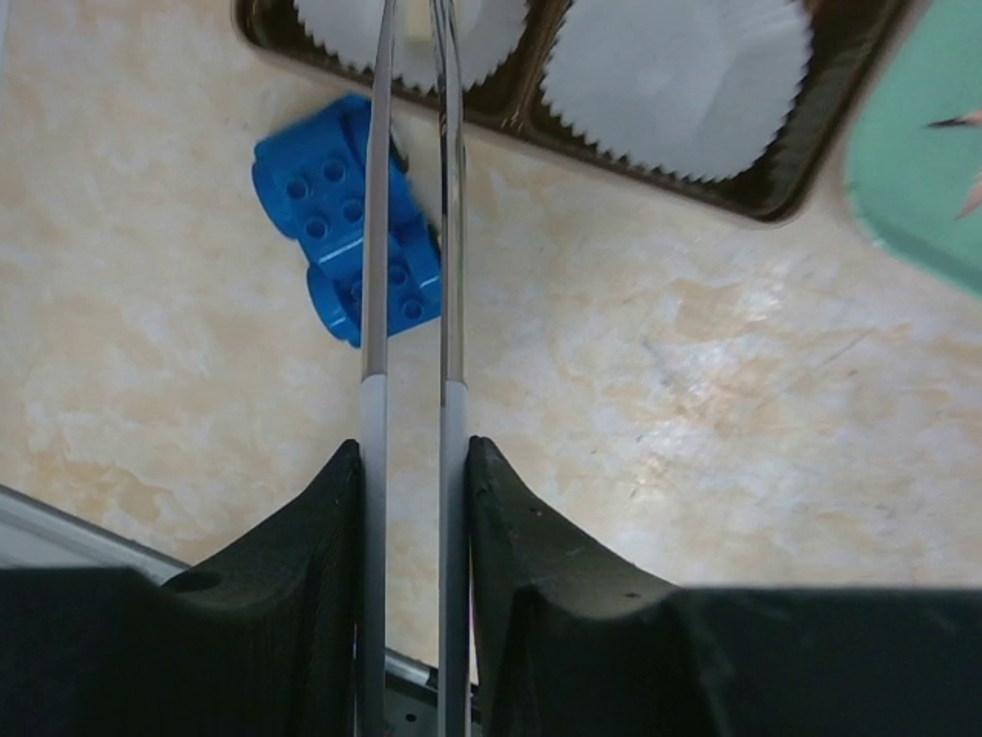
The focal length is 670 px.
How far should I advance the hand so its fingertips are level with the blue brick at (x=330, y=231)? Give it in inches. Use a full sentence. Measured along the approach axis, the fingertips are short of the blue brick at (x=330, y=231) by 4.9 in.
How far to the left or right of where the gripper is pointing is the blue brick at (x=330, y=231)? Give it in inches. Use a full sentence. The horizontal offset in the image from the tool tip to the blue brick at (x=330, y=231) is 1.3 in to the left.
